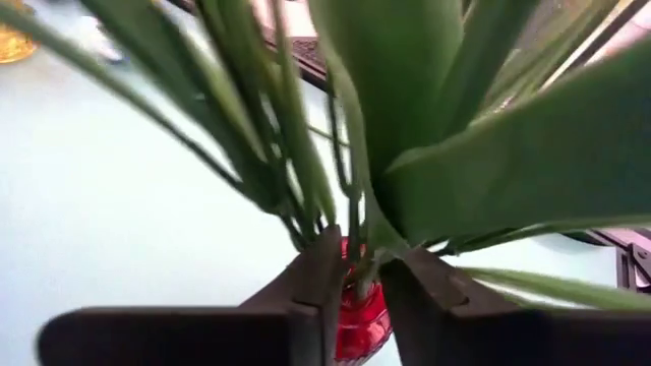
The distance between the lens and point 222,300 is 23.1 cm.
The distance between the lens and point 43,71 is 31.5 cm.
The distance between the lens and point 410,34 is 8.1 cm.
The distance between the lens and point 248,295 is 23.7 cm.
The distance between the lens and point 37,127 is 27.9 cm.
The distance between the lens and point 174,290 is 22.8 cm.
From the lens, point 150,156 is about 28.8 cm away.
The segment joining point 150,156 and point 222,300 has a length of 14.7 cm.
